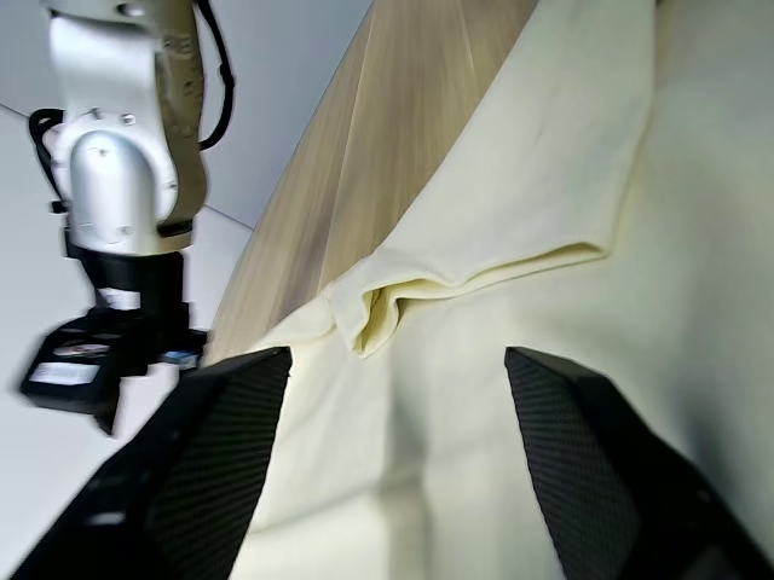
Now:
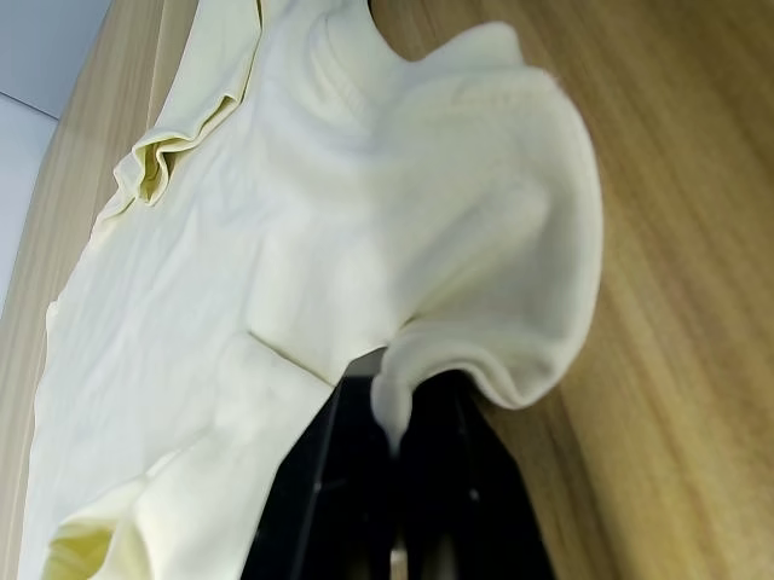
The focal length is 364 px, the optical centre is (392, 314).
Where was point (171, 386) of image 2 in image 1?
out of view
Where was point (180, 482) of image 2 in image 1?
out of view
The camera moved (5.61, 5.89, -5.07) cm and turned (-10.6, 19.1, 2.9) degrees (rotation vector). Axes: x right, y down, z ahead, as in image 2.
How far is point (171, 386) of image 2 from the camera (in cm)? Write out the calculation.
Same point in image 1: out of view, so can't triangulate
Depth ≈ 17.4 cm
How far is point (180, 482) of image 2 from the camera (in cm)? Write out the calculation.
Same point in image 1: out of view, so can't triangulate
Depth ≈ 13.6 cm
